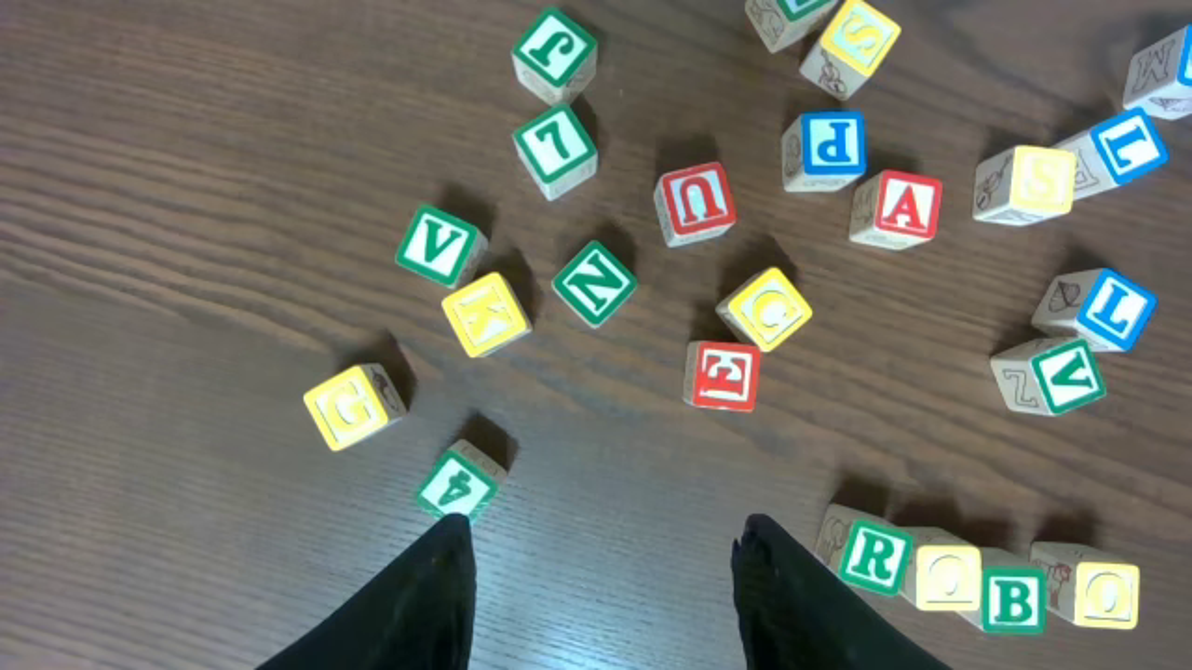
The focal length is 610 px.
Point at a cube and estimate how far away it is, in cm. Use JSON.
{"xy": [1094, 306], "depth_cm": 28.3}
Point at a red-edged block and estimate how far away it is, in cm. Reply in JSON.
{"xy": [693, 196], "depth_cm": 28.1}
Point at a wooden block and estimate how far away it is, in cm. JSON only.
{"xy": [354, 402], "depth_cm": 27.4}
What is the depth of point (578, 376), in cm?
30.7
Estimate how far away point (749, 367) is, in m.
0.279
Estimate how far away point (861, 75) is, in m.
0.286
